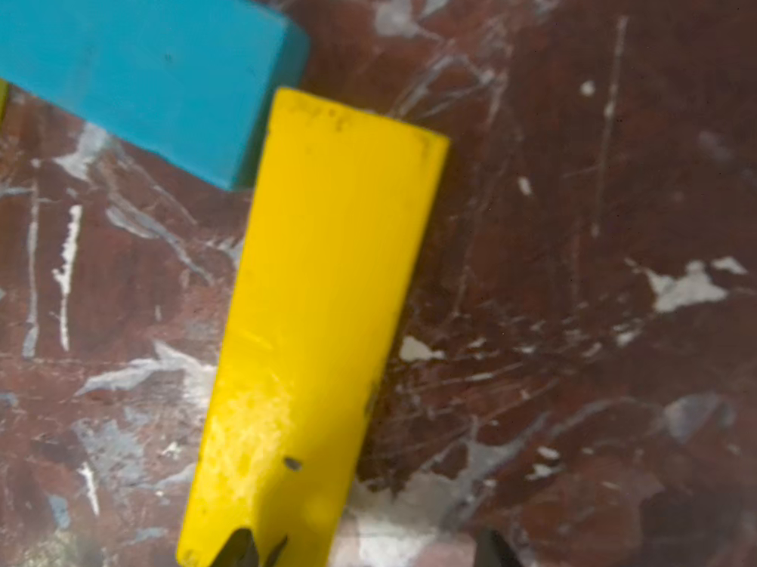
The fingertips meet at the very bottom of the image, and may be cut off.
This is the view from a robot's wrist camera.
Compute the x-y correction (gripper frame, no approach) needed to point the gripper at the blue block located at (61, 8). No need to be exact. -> left by 5 cm / up by 8 cm
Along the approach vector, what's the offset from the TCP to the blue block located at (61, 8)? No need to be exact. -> ~4 cm
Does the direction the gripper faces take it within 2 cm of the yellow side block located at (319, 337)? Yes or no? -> no
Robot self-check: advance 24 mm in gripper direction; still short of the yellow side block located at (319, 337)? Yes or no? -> no
